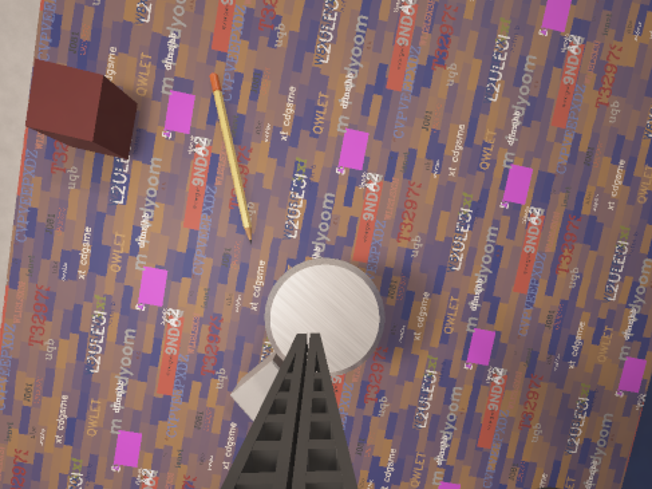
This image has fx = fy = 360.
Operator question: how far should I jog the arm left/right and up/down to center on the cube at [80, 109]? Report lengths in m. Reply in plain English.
Before approaching the cube at [80, 109], the arm must first move 0.173m left and 0.081m up.
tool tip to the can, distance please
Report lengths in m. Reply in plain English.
The can sits 0.091m from the gripper's fingertips.
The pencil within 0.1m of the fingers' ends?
no
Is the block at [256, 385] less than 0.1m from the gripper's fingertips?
no
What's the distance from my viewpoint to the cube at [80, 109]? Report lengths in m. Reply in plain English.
By my estimate, the cube at [80, 109] is 0.259m from the camera.
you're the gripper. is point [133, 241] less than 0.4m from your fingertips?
yes
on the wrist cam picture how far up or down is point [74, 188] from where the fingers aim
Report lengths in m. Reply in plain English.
To line the gripper up with point [74, 188] in its own frame, it must move 0.022m up.
